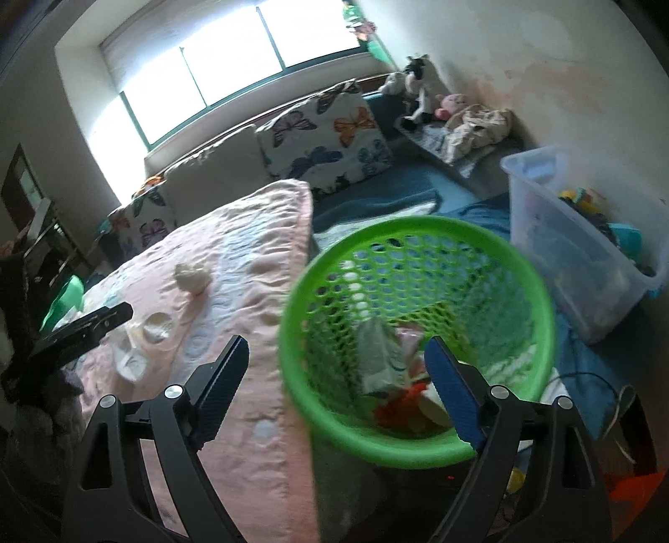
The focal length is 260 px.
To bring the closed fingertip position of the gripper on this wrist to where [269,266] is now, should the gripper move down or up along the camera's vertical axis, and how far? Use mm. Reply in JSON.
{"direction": "up", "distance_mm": 41}

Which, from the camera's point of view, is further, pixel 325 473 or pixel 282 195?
pixel 282 195

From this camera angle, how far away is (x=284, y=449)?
0.558ft

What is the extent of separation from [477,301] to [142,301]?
606mm

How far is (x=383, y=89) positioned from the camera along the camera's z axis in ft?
3.512

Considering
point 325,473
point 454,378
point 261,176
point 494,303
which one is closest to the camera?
point 454,378

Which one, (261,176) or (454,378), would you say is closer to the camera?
(454,378)

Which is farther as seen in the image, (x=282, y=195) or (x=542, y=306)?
(x=282, y=195)

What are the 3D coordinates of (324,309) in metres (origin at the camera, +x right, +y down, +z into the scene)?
(-0.014, 0.046, 0.296)

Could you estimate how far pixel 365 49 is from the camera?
1470 mm

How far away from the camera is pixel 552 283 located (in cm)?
41.8

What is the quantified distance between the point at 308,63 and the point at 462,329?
208.7 centimetres

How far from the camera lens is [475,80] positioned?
0.708 metres

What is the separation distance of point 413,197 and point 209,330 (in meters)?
0.807

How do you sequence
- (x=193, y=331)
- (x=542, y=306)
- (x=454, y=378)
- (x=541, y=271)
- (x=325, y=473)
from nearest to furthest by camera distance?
(x=454, y=378) → (x=325, y=473) → (x=542, y=306) → (x=193, y=331) → (x=541, y=271)

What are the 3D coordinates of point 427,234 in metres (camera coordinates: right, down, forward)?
(0.113, -0.044, 0.305)

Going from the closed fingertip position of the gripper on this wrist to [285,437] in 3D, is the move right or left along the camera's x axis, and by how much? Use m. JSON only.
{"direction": "left", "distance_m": 0.043}

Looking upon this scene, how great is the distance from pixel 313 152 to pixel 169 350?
40.48 inches

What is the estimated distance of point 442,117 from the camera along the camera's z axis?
86.7 centimetres

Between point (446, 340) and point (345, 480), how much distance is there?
0.302 m

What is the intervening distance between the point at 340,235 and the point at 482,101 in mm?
814

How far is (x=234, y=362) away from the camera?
9.7cm

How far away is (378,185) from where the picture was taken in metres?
1.069

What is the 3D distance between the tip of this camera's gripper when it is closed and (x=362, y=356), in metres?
0.215

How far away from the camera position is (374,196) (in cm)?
100.7

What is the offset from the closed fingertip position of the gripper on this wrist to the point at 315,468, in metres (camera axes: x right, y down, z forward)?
(-0.018, 0.120, 0.029)

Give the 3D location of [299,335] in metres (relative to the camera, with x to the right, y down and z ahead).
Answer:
(-0.036, 0.065, 0.247)
